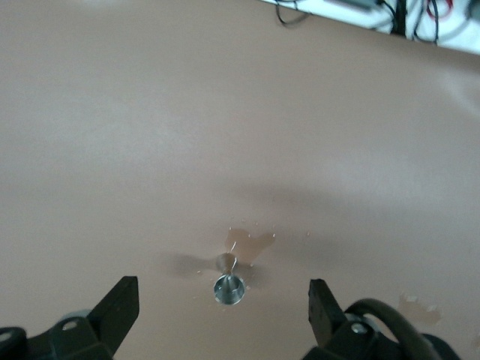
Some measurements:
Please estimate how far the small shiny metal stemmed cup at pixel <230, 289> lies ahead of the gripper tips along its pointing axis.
28.1 cm
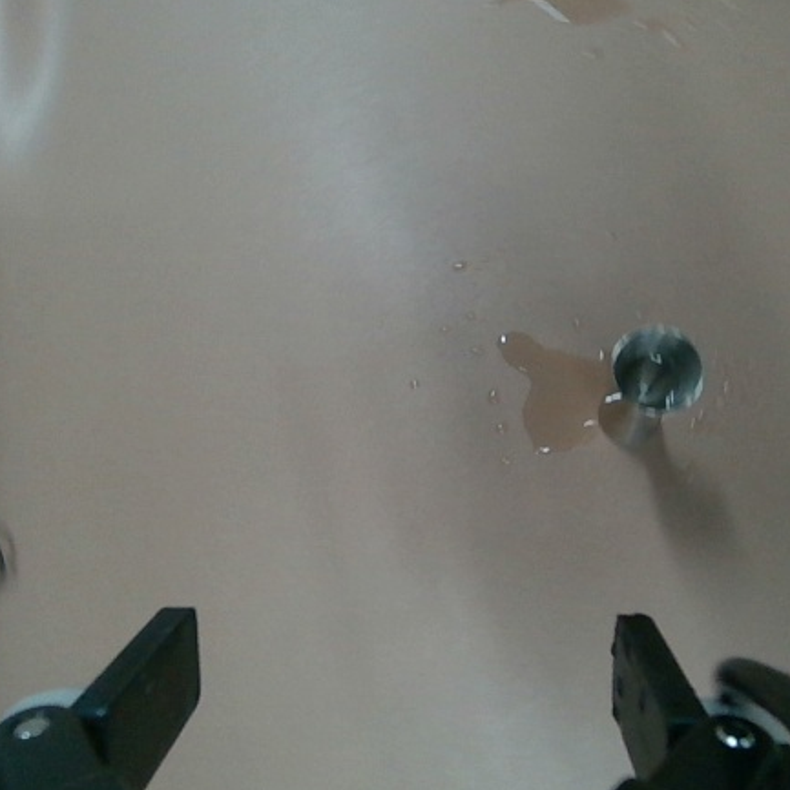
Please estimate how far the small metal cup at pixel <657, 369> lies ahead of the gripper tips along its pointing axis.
23.5 cm
